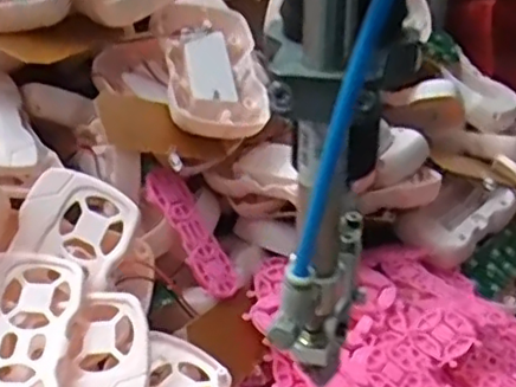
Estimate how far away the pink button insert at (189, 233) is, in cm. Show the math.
Endpoints: (153, 168), (231, 297)
True size ≈ 7.9 cm
Size in pixels = √((231 − 153)² + (297 − 168)²) = 151 px
Focal length ≈ 740 px
Depth = focal length × true size ÷ size in pixels = 740 × 7.9 ÷ 151 = 38.7 cm
